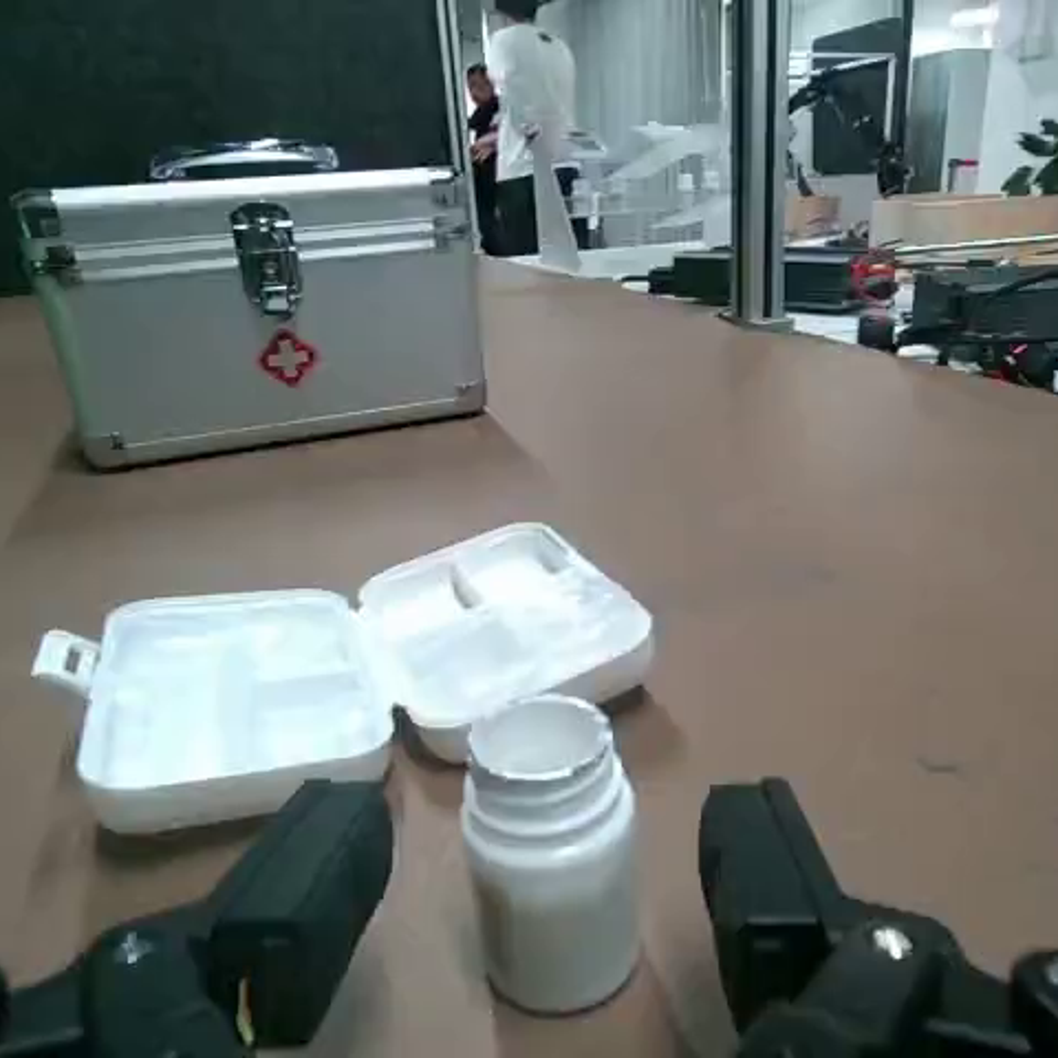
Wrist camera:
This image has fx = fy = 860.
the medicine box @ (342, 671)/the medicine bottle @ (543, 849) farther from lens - The medicine box
